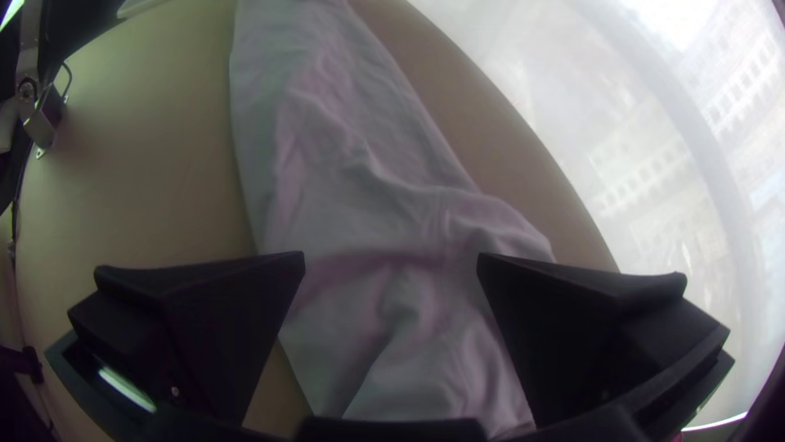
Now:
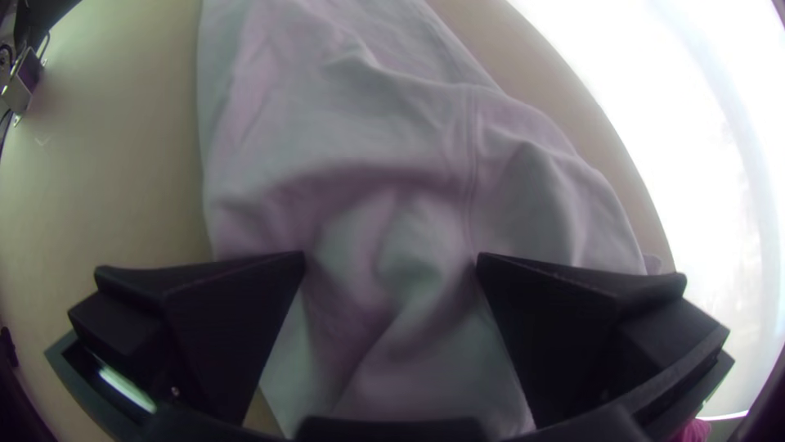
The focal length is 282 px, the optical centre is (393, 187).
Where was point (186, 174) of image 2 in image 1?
[240, 243]
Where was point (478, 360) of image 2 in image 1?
[445, 366]
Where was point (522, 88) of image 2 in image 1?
[489, 169]
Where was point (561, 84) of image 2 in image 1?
[525, 158]
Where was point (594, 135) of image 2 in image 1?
[552, 199]
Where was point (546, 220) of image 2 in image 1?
hidden
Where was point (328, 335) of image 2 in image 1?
[352, 351]
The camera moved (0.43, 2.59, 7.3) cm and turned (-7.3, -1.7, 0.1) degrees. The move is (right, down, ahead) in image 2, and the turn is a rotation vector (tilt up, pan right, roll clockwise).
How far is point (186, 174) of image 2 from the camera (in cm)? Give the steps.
Same point in image 1: (240, 243)
Lens distortion: too large to triangulate
Depth ≈ 12.9 cm
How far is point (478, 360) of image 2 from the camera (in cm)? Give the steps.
Same point in image 1: (445, 366)
Lens distortion: too large to triangulate
Depth ≈ 9.7 cm
